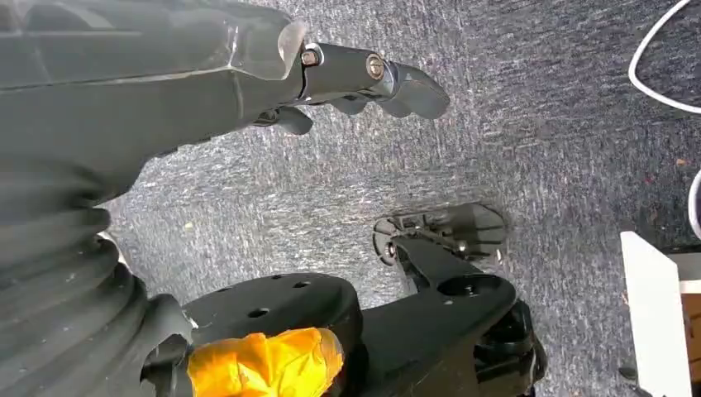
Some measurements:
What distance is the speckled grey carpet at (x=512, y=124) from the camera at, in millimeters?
That's 517 mm.

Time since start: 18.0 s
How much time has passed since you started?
18.0 s

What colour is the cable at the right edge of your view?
White

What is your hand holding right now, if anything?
Nothing

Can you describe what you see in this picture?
A dark robotic hand is stretched out above a speckled grey carpet, with black robot leg parts and a crumpled orange patch below it, a white cable at the upper right and a white-sided object at the lower right.

